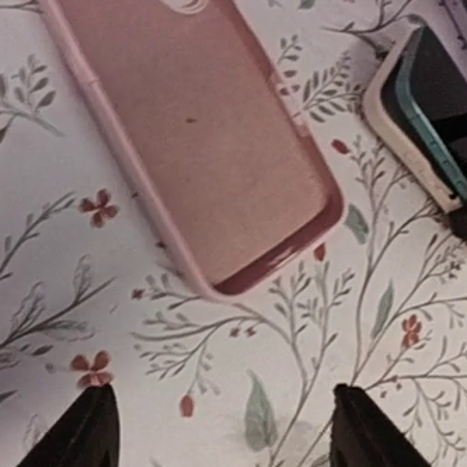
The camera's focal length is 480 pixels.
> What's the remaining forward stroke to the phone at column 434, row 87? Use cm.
15.1
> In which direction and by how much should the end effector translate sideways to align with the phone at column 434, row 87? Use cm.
10.3 right
